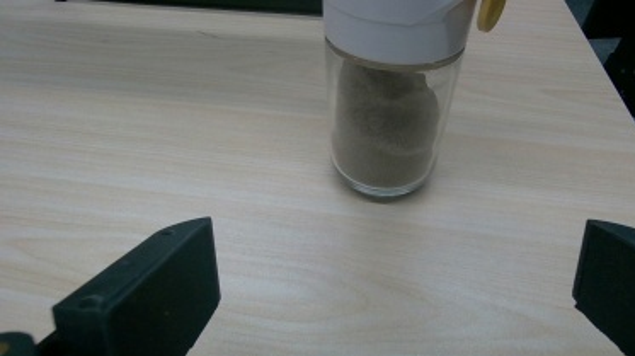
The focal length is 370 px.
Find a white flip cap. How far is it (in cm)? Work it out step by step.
Location: (392, 31)
Edges: (326, 32), (467, 32)
Size in the image = 467 - 326 = 141 px
Real size ≈ 5.0 cm
Depth = focal length × real size / size in the image = 370 × 5.0 / 141 = 13.1 cm
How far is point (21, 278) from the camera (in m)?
0.15
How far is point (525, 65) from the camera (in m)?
0.28
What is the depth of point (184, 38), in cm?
30.2
